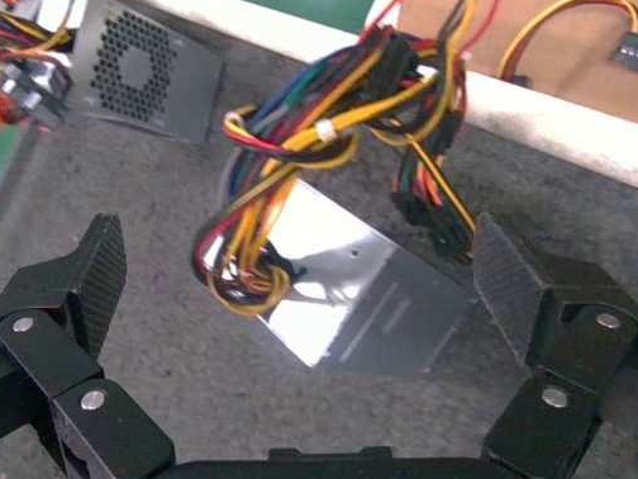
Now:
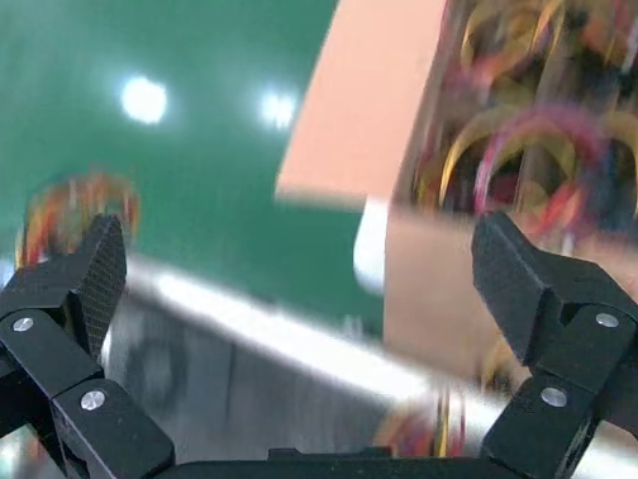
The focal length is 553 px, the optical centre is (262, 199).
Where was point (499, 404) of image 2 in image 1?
[515, 90]
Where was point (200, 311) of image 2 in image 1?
[190, 15]
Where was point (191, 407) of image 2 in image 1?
[171, 121]
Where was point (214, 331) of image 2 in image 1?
[204, 49]
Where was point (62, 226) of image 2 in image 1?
out of view
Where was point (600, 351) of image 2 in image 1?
on the gripper
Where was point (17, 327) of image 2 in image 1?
on the gripper
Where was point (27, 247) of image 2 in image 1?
out of view
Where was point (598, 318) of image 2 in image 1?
on the gripper
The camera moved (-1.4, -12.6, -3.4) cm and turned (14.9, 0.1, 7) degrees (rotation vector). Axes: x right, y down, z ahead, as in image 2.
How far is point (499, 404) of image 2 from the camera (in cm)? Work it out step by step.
In image 1: (515, 90)
Lens distortion: small
With the camera's turn undone = (515, 90) rotated by (-14.9, -0.1, -7) degrees = (502, 206)
Shift in y = 206 − 404 = -198 px
Pixels from centre = 206 − 199 = 7 px
Depth = (focal length × move down − pixels from centre × move ahead) ÷ shift = (553 × (-12.6) − 7 × (-3.4)) ÷ (-198) = (-6967.8 − (-23.8)) ÷ (-198) = -6944 ÷ (-198) = 35.1 cm
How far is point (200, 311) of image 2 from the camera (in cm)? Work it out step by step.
In image 1: (190, 15)
Lens distortion: small
With the camera's turn undone = (190, 15) rotated by (-14.9, -0.1, -7) degrees = (180, 174)
Shift in y = 174 − 311 = -137 px
Pixels from centre = 174 − 199 = -25 px
Depth = (focal length × move down − pixels from centre × move ahead) ÷ shift = (553 × (-12.6) − (-25) × (-3.4)) ÷ (-137) = (-6967.8 − 85) ÷ (-137) = -7052.8 ÷ (-137) = 51.5 cm
